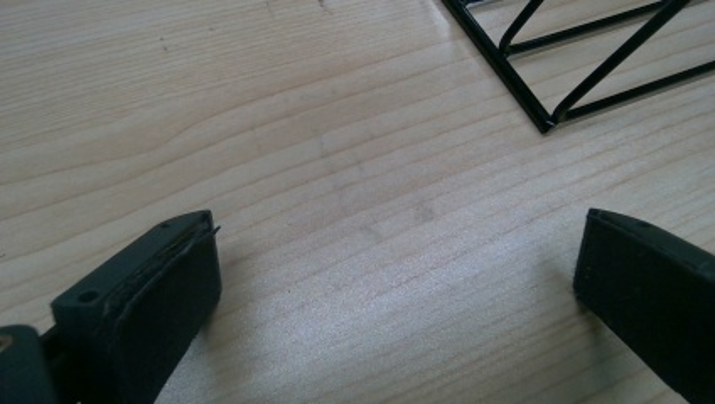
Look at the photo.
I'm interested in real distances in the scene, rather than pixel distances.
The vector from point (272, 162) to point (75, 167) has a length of 0.064 m.
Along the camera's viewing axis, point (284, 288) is 0.100 m out.
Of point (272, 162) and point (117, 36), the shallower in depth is point (272, 162).
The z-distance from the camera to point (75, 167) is 0.117 m.
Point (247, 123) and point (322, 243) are 0.051 m apart.
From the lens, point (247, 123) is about 0.124 m away.
